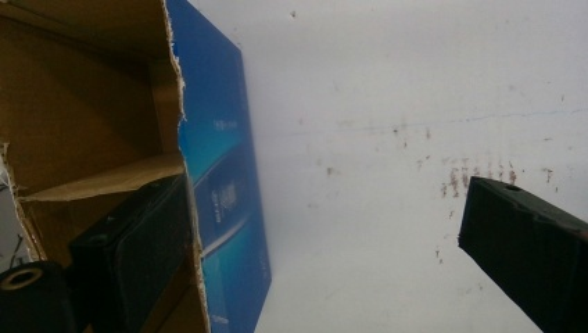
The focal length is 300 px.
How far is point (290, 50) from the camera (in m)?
0.291
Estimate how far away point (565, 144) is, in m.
0.286
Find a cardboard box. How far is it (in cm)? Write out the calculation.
Location: (100, 92)
Endpoints: (7, 166), (254, 166)
Apparent size = 254 - 7 = 247 px
Physical size ≈ 17.2 cm
Distance from the camera = focal length × physical size / apparent size = 300 × 17.2 / 247 = 20.9 cm
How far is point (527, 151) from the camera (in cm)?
29.0
